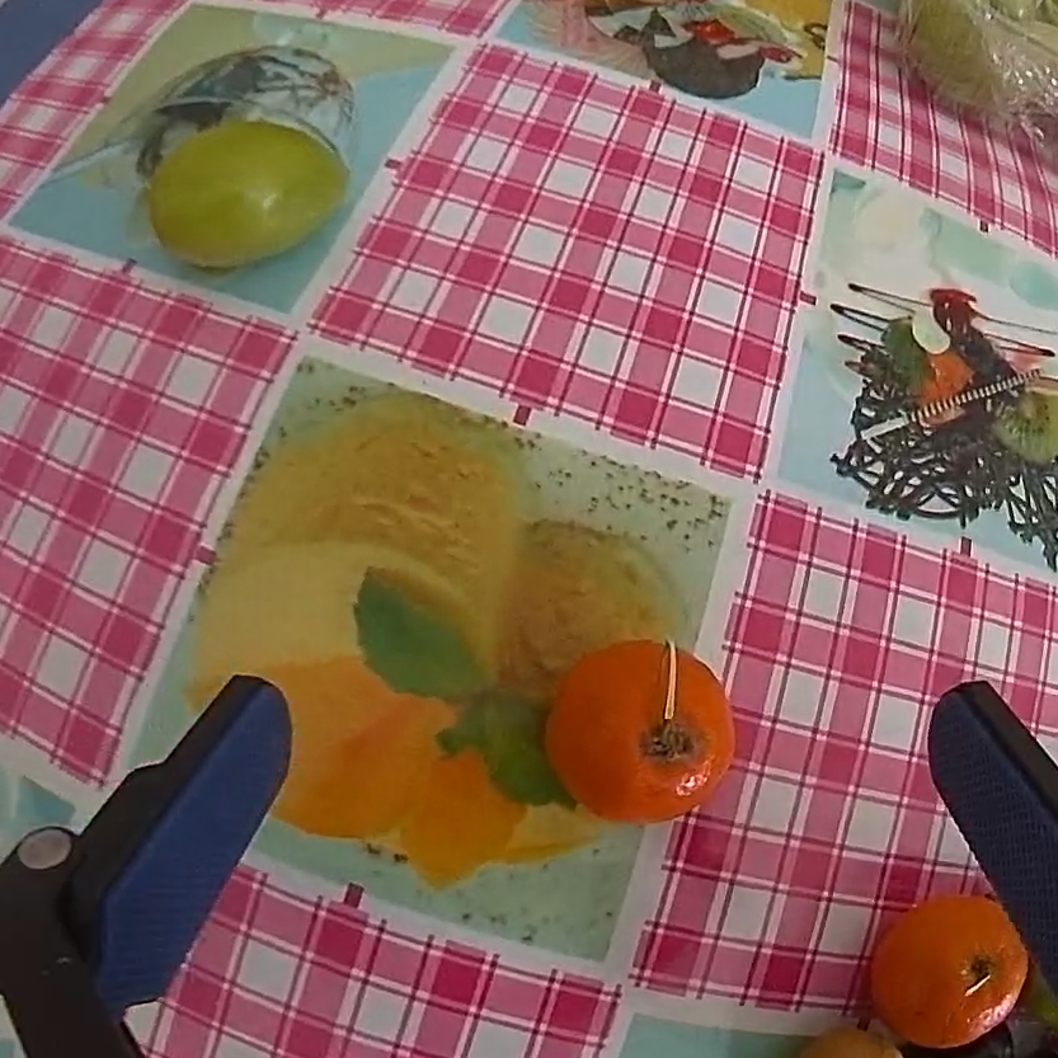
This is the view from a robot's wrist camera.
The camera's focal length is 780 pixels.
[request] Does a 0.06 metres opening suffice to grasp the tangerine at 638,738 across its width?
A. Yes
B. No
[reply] A
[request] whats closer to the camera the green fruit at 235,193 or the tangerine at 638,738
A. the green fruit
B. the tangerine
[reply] B
